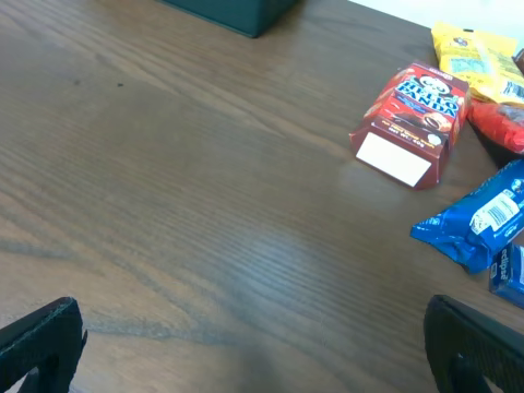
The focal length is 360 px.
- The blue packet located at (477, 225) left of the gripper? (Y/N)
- N.
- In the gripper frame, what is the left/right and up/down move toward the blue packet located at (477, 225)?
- 15.6 cm right, 4.7 cm down.
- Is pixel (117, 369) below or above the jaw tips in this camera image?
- Below.
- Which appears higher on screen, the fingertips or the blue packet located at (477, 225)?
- The blue packet located at (477, 225).
